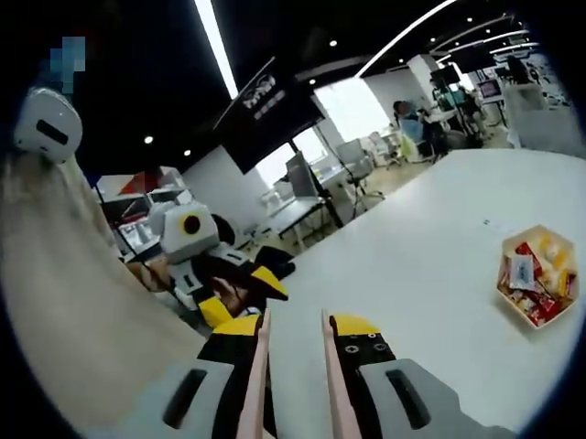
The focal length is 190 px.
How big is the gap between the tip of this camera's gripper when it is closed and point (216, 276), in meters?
0.150

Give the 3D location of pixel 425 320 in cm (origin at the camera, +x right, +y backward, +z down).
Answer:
(21.4, -24.3, 15.8)

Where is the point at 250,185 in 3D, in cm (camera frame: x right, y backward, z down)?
(-110.8, -445.0, -97.7)

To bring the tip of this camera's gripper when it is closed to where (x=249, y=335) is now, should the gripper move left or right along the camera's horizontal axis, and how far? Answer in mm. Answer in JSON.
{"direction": "left", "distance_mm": 34}

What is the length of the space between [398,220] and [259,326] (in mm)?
593

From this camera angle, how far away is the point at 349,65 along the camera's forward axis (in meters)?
3.354

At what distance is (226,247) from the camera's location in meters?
0.249

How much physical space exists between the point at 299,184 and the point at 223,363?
1.007 meters

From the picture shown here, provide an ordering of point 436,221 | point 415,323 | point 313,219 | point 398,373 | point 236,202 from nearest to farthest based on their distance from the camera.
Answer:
1. point 398,373
2. point 415,323
3. point 436,221
4. point 313,219
5. point 236,202

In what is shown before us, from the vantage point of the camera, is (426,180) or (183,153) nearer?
(426,180)

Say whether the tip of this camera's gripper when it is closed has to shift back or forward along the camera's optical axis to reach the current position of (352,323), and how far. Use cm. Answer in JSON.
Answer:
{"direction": "back", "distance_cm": 3.8}

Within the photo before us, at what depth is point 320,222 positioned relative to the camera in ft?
10.752

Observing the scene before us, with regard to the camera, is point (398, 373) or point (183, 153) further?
point (183, 153)

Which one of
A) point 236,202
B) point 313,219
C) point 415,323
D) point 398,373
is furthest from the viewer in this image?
point 236,202

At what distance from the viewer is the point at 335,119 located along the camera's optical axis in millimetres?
4443

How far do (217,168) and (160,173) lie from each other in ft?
5.510

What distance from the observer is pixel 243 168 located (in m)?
1.059

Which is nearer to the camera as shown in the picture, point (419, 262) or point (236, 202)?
point (419, 262)

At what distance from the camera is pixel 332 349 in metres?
0.072

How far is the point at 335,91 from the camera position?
4253 millimetres

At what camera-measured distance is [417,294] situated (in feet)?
0.984

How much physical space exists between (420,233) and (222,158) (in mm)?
4693

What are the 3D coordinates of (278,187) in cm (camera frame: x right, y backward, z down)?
(-30.3, -317.5, -63.8)

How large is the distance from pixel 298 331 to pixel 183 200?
3.375m

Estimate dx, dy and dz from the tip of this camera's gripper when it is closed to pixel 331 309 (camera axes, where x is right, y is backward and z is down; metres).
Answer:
(0.067, -0.276, 0.133)

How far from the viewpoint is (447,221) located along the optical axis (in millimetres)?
405

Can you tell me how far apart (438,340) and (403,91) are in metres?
6.457
